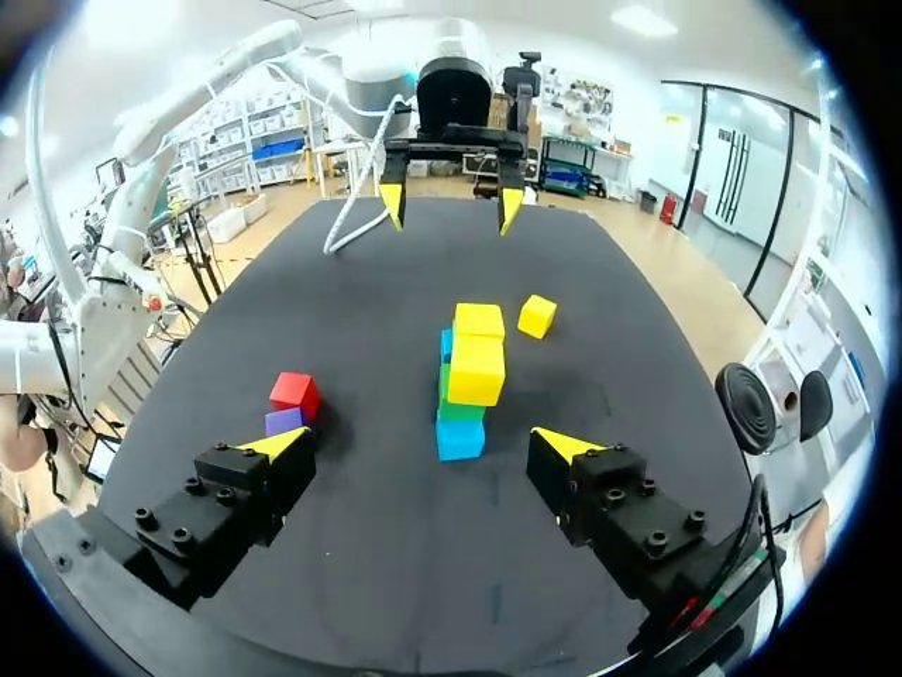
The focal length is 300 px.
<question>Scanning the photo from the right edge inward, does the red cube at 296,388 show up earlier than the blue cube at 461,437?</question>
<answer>no</answer>
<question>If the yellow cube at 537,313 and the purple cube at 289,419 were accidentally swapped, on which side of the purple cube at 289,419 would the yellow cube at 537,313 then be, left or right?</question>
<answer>left</answer>
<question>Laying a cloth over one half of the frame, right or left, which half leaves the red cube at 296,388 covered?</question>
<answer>left</answer>
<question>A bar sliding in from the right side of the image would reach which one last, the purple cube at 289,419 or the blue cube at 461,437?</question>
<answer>the purple cube</answer>
